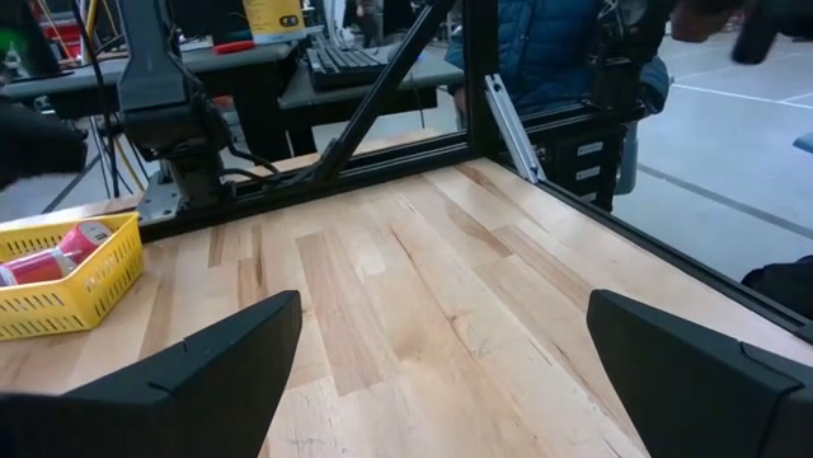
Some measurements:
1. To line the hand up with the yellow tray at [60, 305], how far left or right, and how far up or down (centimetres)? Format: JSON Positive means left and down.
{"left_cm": 28.4, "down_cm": 10.6}
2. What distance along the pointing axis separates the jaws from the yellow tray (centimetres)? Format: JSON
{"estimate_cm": 18.1}
